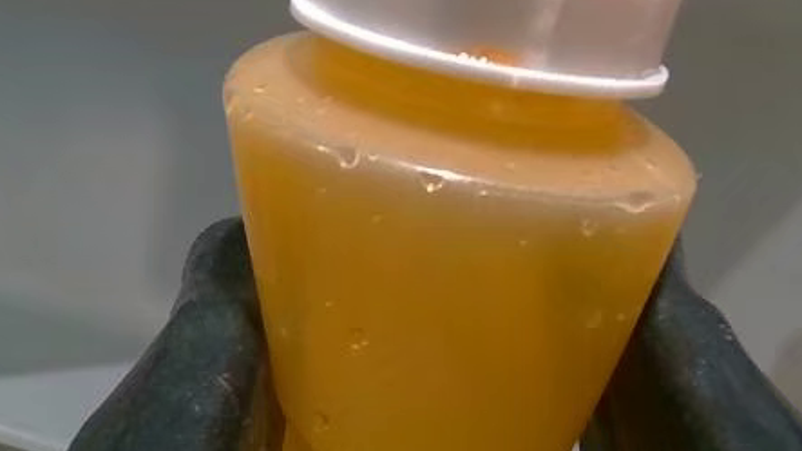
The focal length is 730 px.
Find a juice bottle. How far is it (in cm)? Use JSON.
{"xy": [464, 209], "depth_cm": 5.8}
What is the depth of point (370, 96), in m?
0.064
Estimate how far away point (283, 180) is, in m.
0.062
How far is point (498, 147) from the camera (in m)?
0.061
